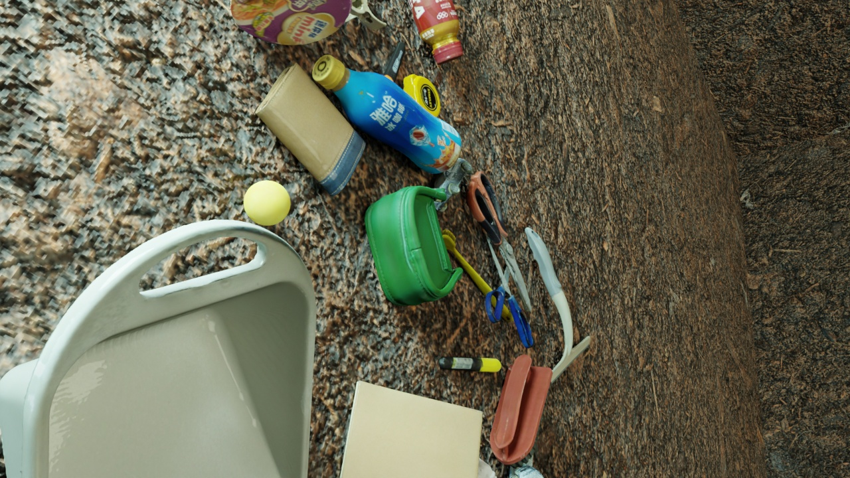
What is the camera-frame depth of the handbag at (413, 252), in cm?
69.6
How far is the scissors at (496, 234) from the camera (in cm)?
86.6
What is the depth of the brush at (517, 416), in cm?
80.4
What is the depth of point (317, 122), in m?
0.60
